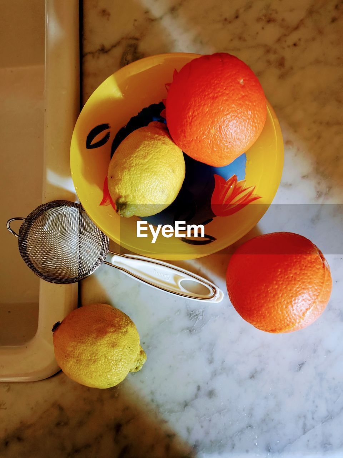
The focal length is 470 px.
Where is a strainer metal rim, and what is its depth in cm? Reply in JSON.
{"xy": [28, 227], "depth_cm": 41.3}
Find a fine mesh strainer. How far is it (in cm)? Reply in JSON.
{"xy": [87, 249], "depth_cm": 40.2}
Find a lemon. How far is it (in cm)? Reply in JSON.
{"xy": [145, 172], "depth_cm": 31.7}
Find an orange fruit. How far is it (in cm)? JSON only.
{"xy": [215, 108], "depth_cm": 30.6}
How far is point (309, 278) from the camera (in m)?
0.330
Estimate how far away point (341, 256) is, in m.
0.399
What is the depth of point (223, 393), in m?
0.396
